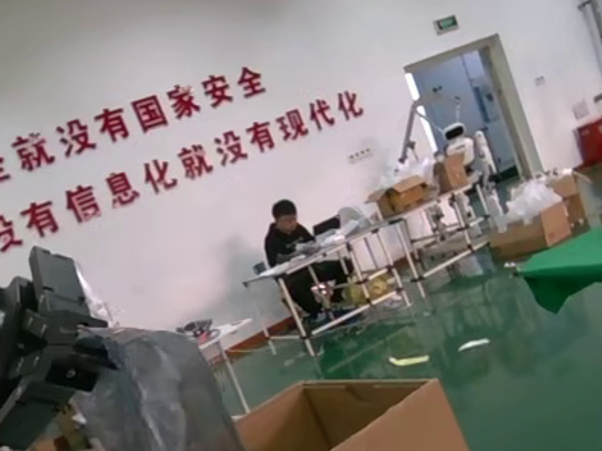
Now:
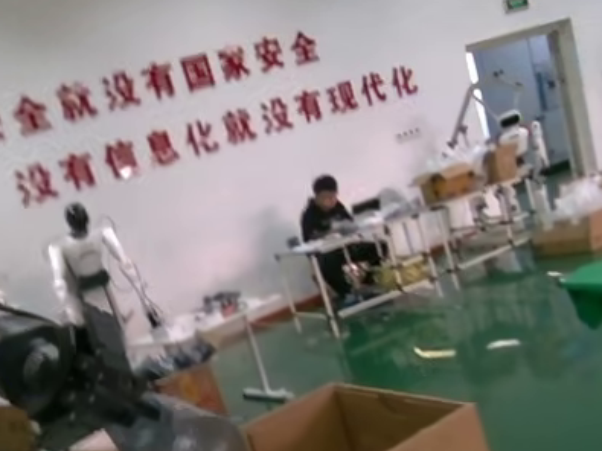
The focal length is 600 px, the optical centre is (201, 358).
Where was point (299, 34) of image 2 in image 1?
[244, 69]
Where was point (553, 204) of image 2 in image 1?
[506, 207]
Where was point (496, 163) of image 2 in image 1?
[446, 173]
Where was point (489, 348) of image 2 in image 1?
[462, 349]
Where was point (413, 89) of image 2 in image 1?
[359, 111]
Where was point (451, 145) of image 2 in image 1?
[402, 161]
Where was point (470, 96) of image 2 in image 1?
[414, 113]
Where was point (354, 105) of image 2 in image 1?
[304, 132]
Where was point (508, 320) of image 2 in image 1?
[477, 322]
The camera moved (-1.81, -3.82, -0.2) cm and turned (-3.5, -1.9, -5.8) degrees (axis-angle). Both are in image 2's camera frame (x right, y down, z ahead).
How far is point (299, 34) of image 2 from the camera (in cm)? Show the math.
Match in image 1: (244, 69)
Lens distortion: small
Corrected for the turn = (244, 69) rotated by (3.5, 1.9, 5.8) degrees = (298, 28)
Parallax in y = 28 − 34 = -6 px, too small to triangulate
Estimated depth ≈ 504.9 cm
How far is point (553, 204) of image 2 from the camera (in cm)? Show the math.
Match in image 1: (506, 207)
Lens distortion: small
Corrected for the turn = (506, 207) rotated by (3.5, 1.9, 5.8) degrees = (553, 198)
Parallax in y = 198 − 204 = -6 px, too small to triangulate
Estimated depth ≈ 443.3 cm
